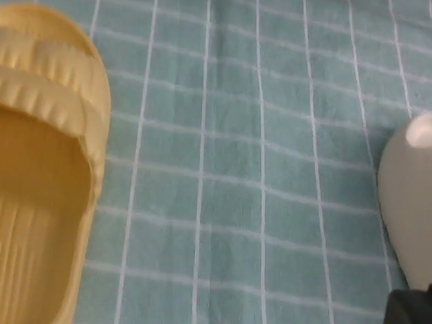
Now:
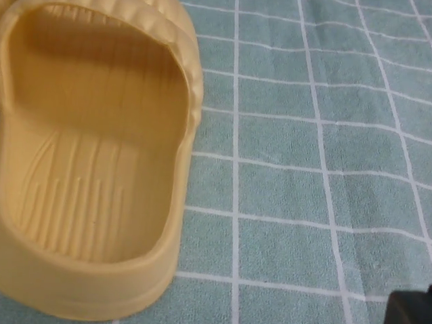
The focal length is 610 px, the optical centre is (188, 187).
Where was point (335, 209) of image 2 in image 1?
[200, 263]
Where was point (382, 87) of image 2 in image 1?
[258, 138]
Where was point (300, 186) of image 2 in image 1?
[177, 242]
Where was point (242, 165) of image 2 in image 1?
[133, 219]
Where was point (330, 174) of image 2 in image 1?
[201, 229]
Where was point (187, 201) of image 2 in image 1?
[87, 258]
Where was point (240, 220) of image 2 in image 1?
[126, 276]
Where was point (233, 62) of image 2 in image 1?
[140, 105]
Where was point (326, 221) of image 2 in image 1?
[191, 275]
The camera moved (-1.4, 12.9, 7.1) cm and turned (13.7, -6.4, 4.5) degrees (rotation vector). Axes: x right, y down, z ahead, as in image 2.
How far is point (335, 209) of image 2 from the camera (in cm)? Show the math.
Match in image 1: (200, 263)
Lens distortion: small
Without the rotation = (200, 263) rotated by (-13.7, 6.4, -4.5) degrees = (284, 416)
Disparity in y = 416 − 209 = 207 px
Pixels from centre = 416 − 187 = 229 px
Depth = (focal length × move down − pixels from centre × move ahead) / disparity = (610 × 12.9 − 229 × 7.1) / 207 = (7869 − 1625.9) / 207 = 6243.1 / 207 = 30.2 cm
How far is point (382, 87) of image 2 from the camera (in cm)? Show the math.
Match in image 1: (258, 138)
Lens distortion: small
Without the rotation = (258, 138) rotated by (-13.7, 6.4, -4.5) degrees = (331, 277)
Disparity in y = 277 − 87 = 190 px
Pixels from centre = 277 − 187 = 90 px
Depth = (focal length × move down − pixels from centre × move ahead) / disparity = (610 × 12.9 − 90 × 7.1) / 190 = (7869 − 639) / 190 = 7230 / 190 = 38.1 cm
